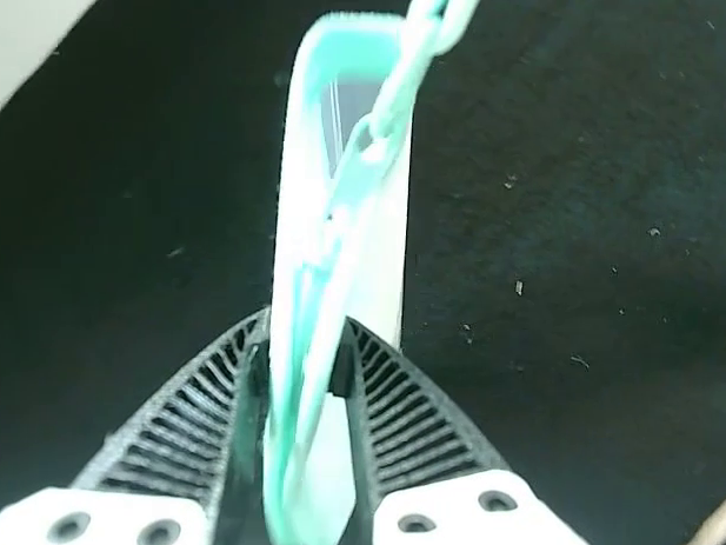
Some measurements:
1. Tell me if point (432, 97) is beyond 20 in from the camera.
no
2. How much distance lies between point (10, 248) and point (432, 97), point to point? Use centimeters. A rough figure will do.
approx. 32 cm
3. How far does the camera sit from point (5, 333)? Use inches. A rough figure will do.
approx. 15 in
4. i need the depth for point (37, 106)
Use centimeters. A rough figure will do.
approx. 36 cm
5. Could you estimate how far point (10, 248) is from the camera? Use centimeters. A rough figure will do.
approx. 38 cm
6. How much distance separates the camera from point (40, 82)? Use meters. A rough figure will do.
approx. 0.36 m
